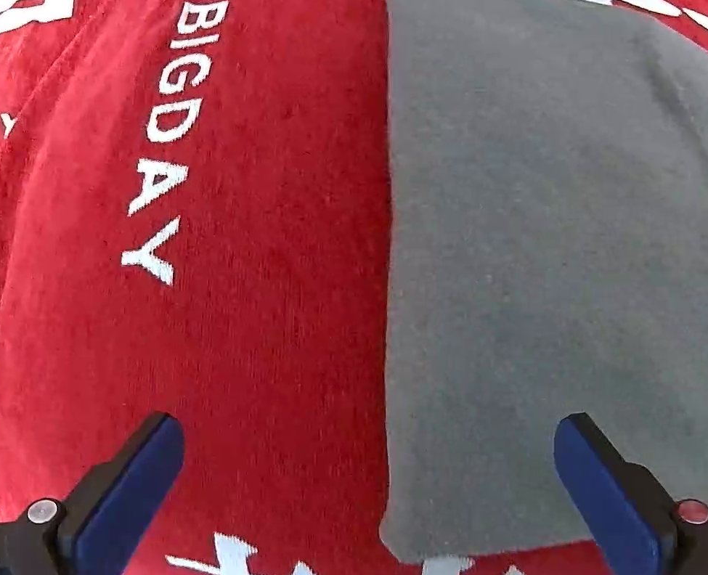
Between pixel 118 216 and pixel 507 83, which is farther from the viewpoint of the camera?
pixel 118 216

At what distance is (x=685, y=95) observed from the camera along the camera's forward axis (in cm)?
17.2

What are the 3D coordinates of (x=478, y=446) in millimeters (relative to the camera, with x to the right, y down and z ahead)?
(45, 58, 153)

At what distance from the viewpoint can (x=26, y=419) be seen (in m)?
0.219

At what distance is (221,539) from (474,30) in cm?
28.3

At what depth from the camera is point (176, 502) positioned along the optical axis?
204 mm

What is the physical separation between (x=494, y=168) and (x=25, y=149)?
33.0cm

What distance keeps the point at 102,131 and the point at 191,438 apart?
19.3 cm

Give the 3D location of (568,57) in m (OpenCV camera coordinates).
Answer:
(0.102, -0.110, 0.177)

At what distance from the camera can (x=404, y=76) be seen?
0.592 ft

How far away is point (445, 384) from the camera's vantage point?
156mm

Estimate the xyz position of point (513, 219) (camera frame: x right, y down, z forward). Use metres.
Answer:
(0.060, -0.026, 0.160)

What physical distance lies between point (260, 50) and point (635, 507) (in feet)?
0.904

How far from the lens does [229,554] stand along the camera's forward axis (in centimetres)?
20.2

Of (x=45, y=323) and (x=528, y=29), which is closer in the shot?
(x=528, y=29)

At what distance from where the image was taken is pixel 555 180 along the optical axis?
0.162 m

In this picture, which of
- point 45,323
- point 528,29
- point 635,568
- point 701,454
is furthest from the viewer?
point 45,323

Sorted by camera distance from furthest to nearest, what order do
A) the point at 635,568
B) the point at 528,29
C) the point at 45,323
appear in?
the point at 45,323 → the point at 528,29 → the point at 635,568

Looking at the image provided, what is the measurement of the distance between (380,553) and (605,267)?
6.65 inches

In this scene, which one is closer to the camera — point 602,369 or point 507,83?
point 602,369

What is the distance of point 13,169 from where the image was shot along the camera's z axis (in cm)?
26.0

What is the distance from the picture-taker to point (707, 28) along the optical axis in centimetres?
23.3

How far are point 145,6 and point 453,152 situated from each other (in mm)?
269
